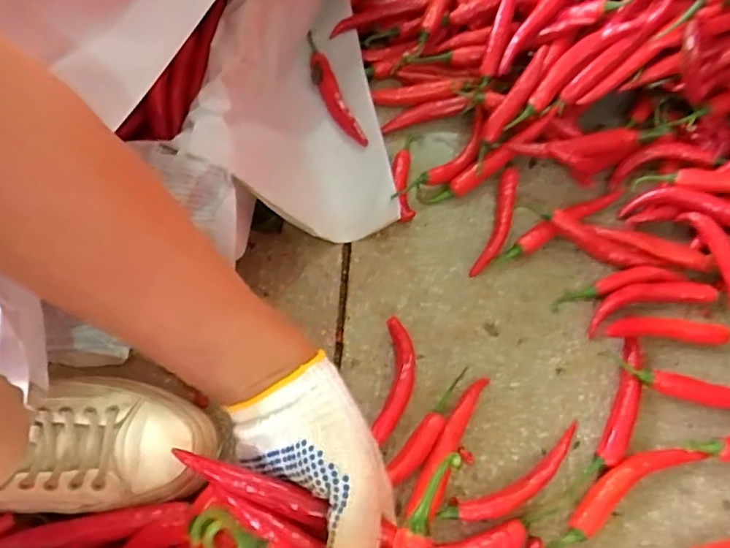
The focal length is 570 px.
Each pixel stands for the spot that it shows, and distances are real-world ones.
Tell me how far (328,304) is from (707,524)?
0.380 metres

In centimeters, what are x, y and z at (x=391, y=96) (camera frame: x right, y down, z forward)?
(3.2, -21.0, 67.2)

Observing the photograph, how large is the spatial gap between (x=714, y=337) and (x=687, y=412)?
0.081 meters

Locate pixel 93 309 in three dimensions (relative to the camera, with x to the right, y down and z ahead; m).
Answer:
(-0.139, 0.018, 0.289)

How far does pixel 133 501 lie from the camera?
0.430 meters

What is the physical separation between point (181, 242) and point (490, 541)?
13.49 inches

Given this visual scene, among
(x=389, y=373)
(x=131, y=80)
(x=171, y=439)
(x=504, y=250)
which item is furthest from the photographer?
(x=504, y=250)

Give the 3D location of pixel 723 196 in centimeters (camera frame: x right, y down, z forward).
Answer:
(36.5, -7.8, 57.8)

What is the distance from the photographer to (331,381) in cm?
34.3

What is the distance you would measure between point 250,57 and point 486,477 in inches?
16.41

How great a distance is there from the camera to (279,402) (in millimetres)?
335

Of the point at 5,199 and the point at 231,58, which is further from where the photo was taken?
the point at 231,58

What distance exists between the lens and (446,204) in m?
0.618

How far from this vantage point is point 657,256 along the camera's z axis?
0.582 m

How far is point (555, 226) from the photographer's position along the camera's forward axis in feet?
1.931

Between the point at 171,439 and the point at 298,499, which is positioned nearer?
the point at 298,499

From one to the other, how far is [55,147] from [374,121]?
447mm

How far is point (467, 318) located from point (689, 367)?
217mm

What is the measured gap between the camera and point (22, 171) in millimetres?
242

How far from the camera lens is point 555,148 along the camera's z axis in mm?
607

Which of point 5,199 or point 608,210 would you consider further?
point 608,210

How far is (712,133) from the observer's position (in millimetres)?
646

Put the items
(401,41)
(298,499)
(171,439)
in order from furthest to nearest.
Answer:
(401,41)
(171,439)
(298,499)
